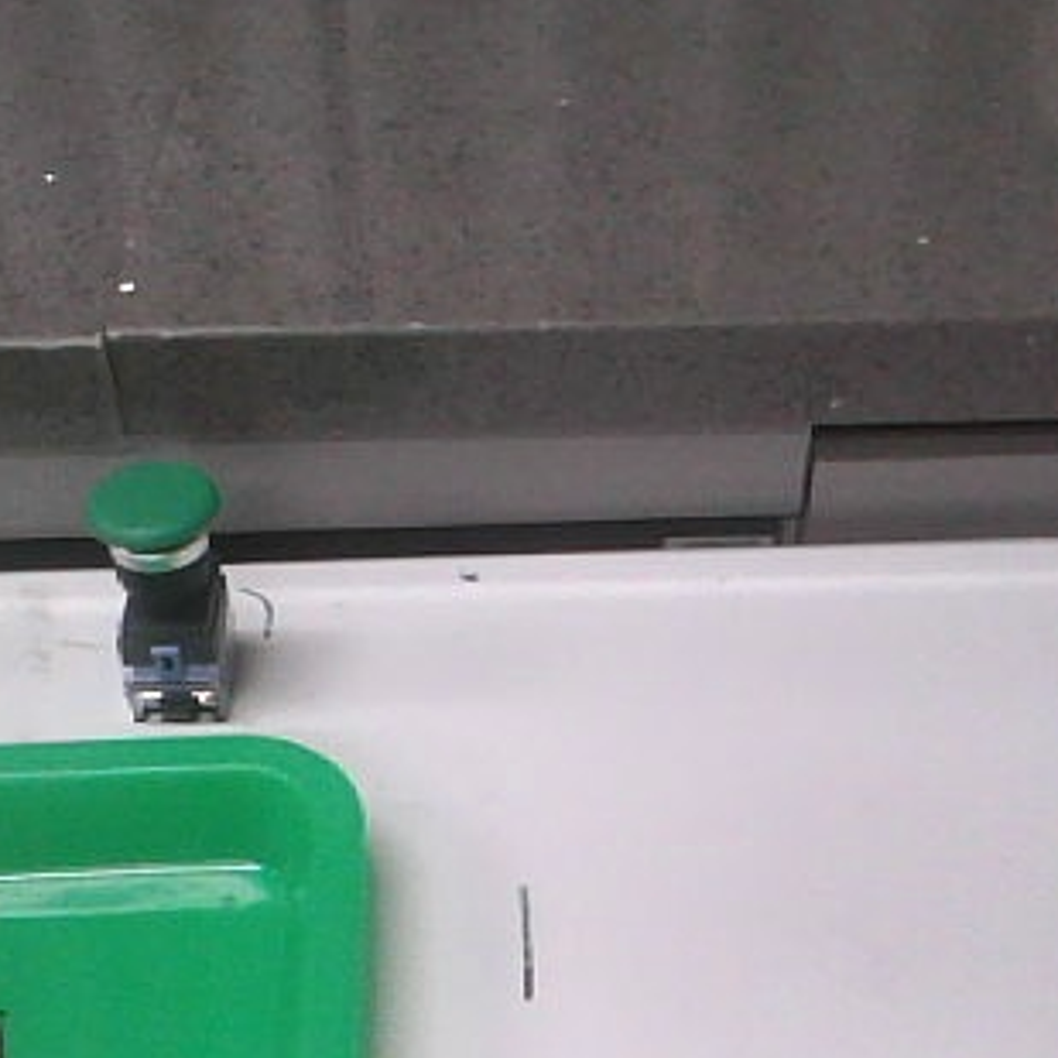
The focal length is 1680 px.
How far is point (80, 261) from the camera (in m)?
0.551
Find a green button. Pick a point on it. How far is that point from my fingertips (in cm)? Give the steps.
Where the fingertips would meet: at (539, 1049), depth: about 11.7 cm
Green button: at (159, 505), depth: about 48.4 cm
Forward = object depth - fingertip depth = 48.4 - 11.7 = 36.7 cm
Right of the fingertips: about -10.0 cm
Down from the fingertips: about -5.5 cm
Distance = sqrt(forward^2 + right^2 + down^2) = sqrt(36.7^2 + (-10.0)^2 + (-5.5)^2) = 38.4 cm
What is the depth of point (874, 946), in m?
0.450
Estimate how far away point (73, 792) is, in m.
0.461
